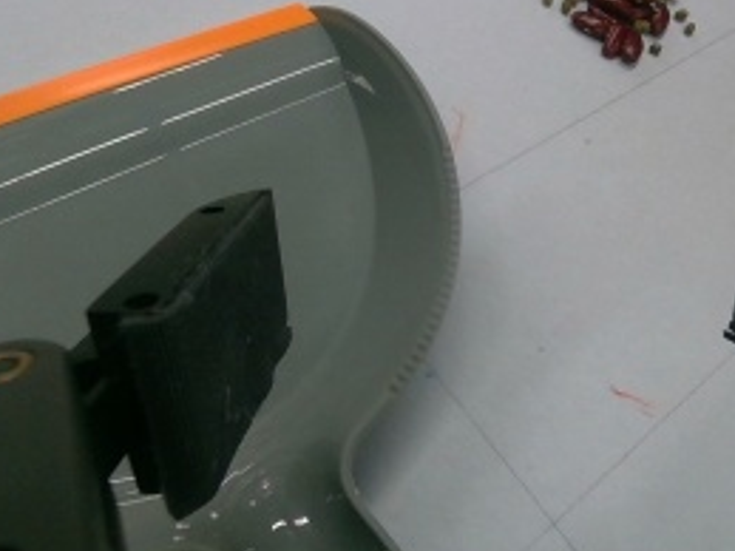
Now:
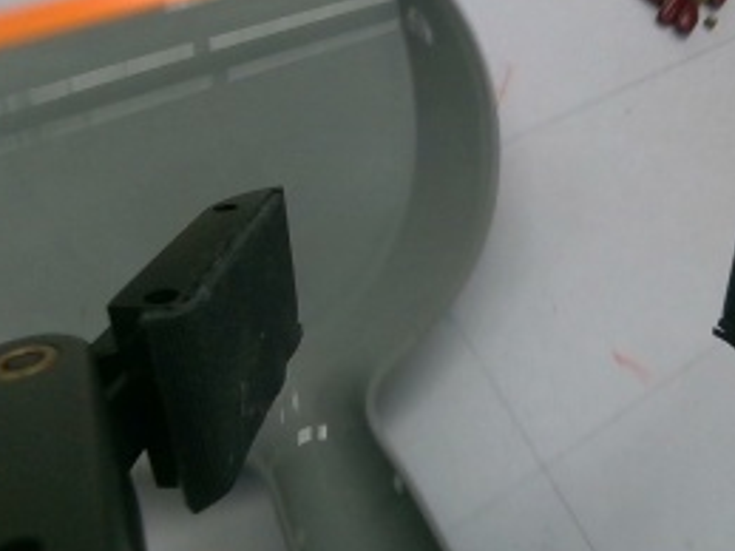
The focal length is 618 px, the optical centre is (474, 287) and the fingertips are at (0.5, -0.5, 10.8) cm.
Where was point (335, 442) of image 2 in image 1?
[314, 523]
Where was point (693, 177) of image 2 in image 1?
[664, 198]
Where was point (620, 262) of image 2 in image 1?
[603, 292]
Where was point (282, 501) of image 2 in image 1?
out of view
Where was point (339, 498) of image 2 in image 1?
out of view
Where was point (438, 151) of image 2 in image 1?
[398, 203]
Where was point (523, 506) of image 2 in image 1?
out of view
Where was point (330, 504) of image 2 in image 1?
out of view
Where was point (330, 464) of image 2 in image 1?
[310, 549]
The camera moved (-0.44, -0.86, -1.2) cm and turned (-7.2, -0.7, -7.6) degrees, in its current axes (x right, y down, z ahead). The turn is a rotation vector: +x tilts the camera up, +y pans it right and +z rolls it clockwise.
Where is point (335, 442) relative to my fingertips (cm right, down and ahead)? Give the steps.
Same point in image 1: (314, 523)
Lens distortion: small
Without the rotation = (314, 523) rotated by (7.2, 0.7, 7.6) degrees = (304, 416)
Parallax in x = 304 − 335 = -31 px
Pixels from centre = 304 − 474 = -170 px
Depth = (focal length × move right − pixels from centre × move ahead) ÷ parallax = (618 × (-0.44) − (-170) × (-1.2)) ÷ (-31) = (-271.92 − 204) ÷ (-31) = -475.92 ÷ (-31) = 15.4 cm
Right of the camera = (x − centre x) × depth ÷ focal length = (335 − 474) × 15.4 ÷ 618 = -3.5 cm
Down from the camera = (y − centre y) × depth ÷ focal length = (442 − 287) × 15.4 ÷ 618 = 3.9 cm
From the fingertips = (right, down, depth) − fingertips = (-3.5, 3.9, 15.4) − (0.5, -0.5, 10.8) = (-4.0, 4.4, 4.6) cm
Between the fingers? no
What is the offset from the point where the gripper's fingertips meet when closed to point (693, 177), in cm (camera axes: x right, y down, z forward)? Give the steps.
Same point in image 1: (664, 198)
Lens distortion: small
Without the rotation = (664, 198) rotated by (7.2, 0.7, 7.6) degrees = (693, 144)
Parallax in y = 144 − 177 = -33 px
Pixels from centre = 144 − 287 = -143 px
Depth = (focal length × move down − pixels from centre × move ahead) ÷ parallax = (618 × (-0.86) − (-143) × (-1.2)) ÷ (-33) = (-531.48 − 171.6) ÷ (-33) = -703.08 ÷ (-33) = 21.3 cm
Right of the camera = (x − centre x) × depth ÷ focal length = (693 − 474) × 21.3 ÷ 618 = 7.5 cm
Down from the camera = (y − centre y) × depth ÷ focal length = (177 − 287) × 21.3 ÷ 618 = -3.8 cm
From the fingertips = (right, down, depth) − fingertips = (7.5, -3.8, 21.3) − (0.5, -0.5, 10.8) = (7.0, -3.3, 10.5) cm
Between the fingers? no
